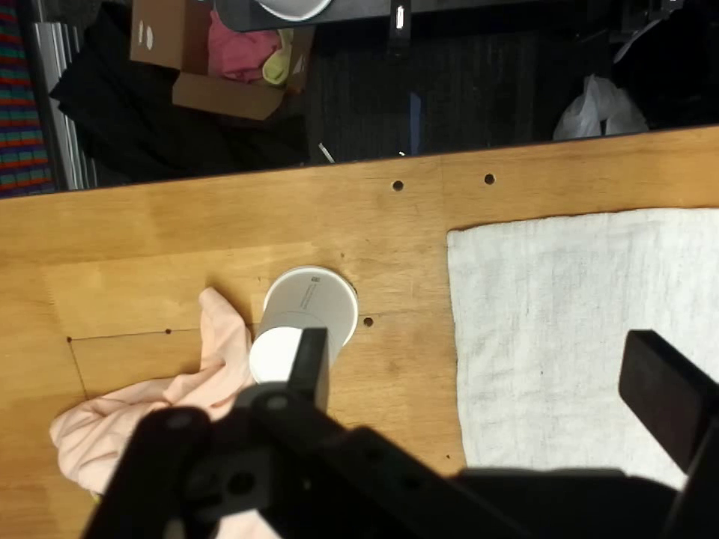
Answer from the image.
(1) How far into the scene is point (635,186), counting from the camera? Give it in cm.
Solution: Approximately 47.2 centimeters.
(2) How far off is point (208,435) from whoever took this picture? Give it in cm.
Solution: 10.8 centimeters or so.
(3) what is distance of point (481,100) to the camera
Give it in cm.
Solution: Looks like 139.9 centimeters.
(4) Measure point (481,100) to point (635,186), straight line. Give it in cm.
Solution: I get 99.6 centimeters.
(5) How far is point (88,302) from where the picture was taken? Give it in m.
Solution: 0.556 meters.
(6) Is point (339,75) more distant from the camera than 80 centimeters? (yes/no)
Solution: Yes
